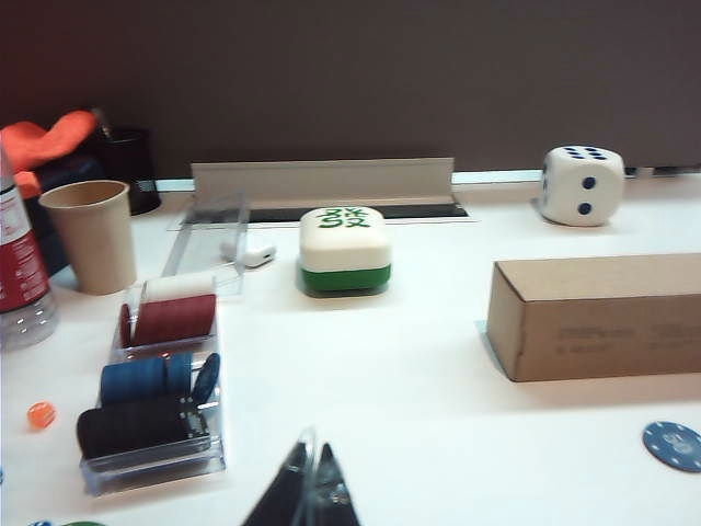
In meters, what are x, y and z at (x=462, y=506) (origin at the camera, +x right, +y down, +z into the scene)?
(0.056, 0.131, 0.270)

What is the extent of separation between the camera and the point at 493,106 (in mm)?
709

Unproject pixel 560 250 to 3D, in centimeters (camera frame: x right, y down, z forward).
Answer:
(22.3, -1.6, 55.4)

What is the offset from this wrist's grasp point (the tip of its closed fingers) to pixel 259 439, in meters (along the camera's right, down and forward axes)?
(-0.054, 0.072, 0.219)

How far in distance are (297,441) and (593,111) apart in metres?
0.648

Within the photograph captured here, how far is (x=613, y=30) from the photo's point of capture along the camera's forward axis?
0.669 metres

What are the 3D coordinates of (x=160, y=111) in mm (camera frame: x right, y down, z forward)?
(-270, -208, 677)

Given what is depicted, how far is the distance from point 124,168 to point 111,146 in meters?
0.030

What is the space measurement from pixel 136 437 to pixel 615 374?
32.0 centimetres

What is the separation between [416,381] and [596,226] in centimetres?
38.0

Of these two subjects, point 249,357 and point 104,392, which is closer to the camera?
point 104,392

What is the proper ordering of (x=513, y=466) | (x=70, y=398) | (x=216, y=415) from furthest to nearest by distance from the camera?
(x=70, y=398)
(x=216, y=415)
(x=513, y=466)

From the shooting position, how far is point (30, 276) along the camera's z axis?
38.6cm

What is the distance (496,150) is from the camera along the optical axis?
0.742 metres

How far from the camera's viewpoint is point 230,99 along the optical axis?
0.677 m

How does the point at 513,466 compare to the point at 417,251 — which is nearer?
the point at 513,466

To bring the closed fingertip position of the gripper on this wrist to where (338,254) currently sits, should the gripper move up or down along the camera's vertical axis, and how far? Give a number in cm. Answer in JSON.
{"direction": "up", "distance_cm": 4.7}

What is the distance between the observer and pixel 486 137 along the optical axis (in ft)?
2.395

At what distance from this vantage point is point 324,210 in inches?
19.67

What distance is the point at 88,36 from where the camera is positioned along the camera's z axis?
0.627 metres

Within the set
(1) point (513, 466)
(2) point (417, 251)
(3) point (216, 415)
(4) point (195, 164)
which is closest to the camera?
(1) point (513, 466)

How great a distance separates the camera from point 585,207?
1.974 feet

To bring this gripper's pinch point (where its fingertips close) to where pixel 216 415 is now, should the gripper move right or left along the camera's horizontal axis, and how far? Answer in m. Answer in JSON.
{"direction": "left", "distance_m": 0.082}

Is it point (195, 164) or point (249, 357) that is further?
point (195, 164)

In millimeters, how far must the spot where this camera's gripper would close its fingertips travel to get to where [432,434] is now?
239

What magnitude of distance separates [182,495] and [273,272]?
10.41 inches

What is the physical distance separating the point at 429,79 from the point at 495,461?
536 mm
